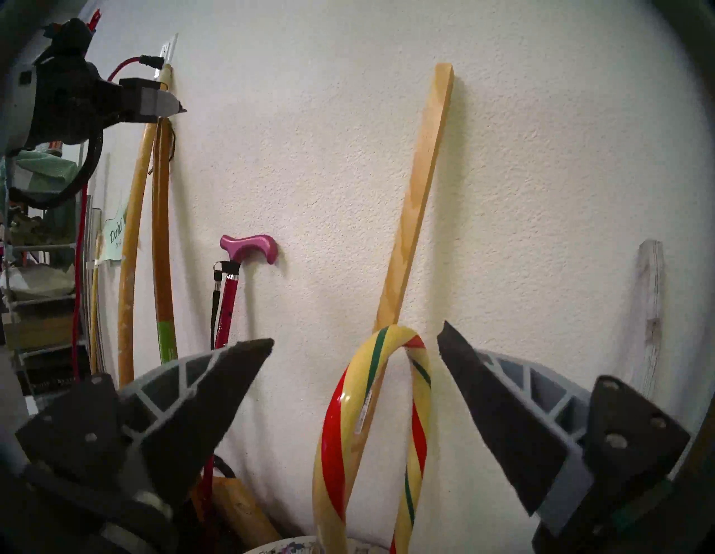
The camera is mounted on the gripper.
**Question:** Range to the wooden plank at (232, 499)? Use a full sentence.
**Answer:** Looking through the camera, the wooden plank at (232, 499) is about 16.4 inches away.

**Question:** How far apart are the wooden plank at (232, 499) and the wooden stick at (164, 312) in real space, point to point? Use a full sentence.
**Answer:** The distance of the wooden plank at (232, 499) from the wooden stick at (164, 312) is about 14.3 inches.

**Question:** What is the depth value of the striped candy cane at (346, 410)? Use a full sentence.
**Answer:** Relative to the camera, the striped candy cane at (346, 410) sits at a depth of 6.9 inches.

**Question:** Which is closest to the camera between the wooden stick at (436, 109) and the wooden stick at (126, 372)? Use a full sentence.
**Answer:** Of the wooden stick at (436, 109) and the wooden stick at (126, 372), nearest the camera position is the wooden stick at (436, 109).

